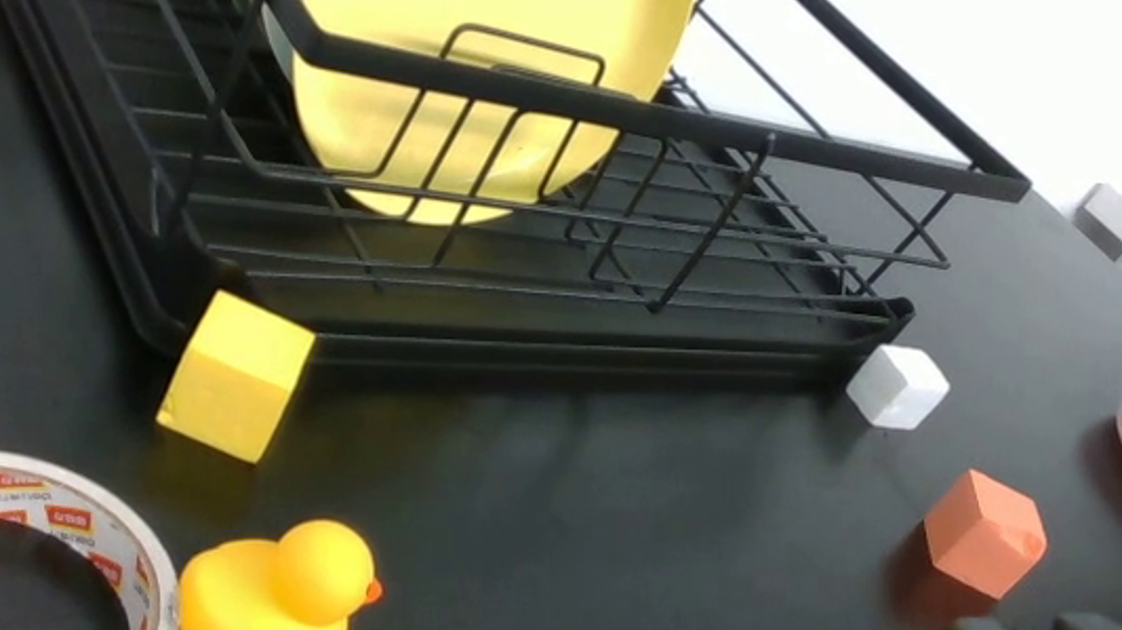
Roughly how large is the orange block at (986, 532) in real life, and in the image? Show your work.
Real size ≈ 5.1 cm
Edges: (962, 582), (1009, 487)
Apparent size = sqrt((1009 - 962)^2 + (582 - 487)^2) = 106 px
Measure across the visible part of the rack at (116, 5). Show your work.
Real size ≈ 46.0 cm
Edges: (50, 109), (1006, 162)
Apparent size = sqrt((1006 - 50)^2 + (162 - 109)^2) = 957 px
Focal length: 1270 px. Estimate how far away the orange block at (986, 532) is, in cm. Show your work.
Depth = focal length * real size / apparent size = 1270 * 5.1 / 106 = 61.1 cm
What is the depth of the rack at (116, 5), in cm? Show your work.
Depth = focal length * real size / apparent size = 1270 * 46.0 / 957 = 61.0 cm
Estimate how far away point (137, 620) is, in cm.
35.2
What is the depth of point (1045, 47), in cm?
114.0
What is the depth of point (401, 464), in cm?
46.0
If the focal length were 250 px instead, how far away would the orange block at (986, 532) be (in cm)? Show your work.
Depth = focal length * real size / apparent size = 250 * 5.1 / 106 = 12.0 cm
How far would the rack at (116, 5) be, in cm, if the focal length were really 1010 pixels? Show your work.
Depth = focal length * real size / apparent size = 1010 * 46.0 / 957 = 48.5 cm
